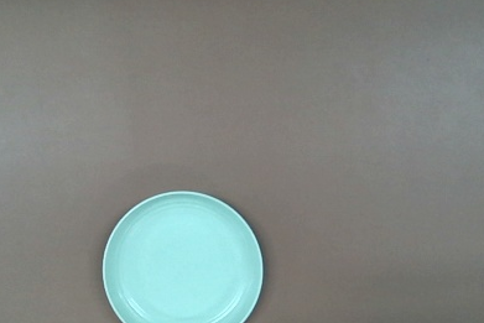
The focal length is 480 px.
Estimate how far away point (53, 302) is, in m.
0.626
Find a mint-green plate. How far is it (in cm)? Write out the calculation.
Pixel: (183, 256)
Edge pixels: (103, 270), (261, 270)
Size in the image = 261 - 103 = 158 px
Actual size: about 19.7 cm
Depth = focal length * actual size / size in the image = 480 * 19.7 / 158 = 59.8 cm
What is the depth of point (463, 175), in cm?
59.9
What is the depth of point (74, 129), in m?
0.610
